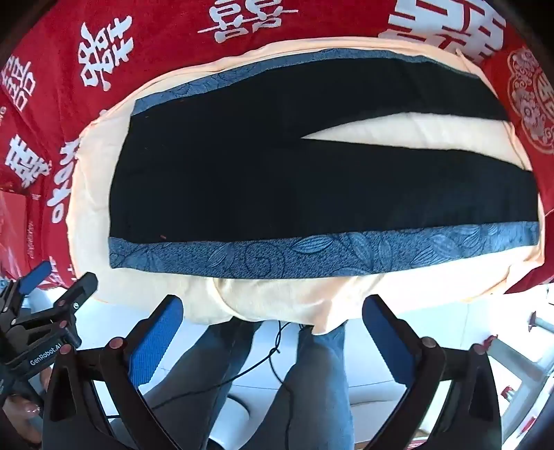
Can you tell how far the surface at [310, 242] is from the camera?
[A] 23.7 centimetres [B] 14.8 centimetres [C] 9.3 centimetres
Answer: A
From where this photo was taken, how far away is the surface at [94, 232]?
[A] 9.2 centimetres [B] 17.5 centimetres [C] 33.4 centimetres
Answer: C
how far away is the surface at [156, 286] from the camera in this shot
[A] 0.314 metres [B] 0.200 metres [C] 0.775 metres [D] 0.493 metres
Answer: A
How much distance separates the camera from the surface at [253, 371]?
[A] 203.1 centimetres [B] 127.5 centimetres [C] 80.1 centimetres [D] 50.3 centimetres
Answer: C
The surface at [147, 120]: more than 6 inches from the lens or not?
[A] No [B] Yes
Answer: B
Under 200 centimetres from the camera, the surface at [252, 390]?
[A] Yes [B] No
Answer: A
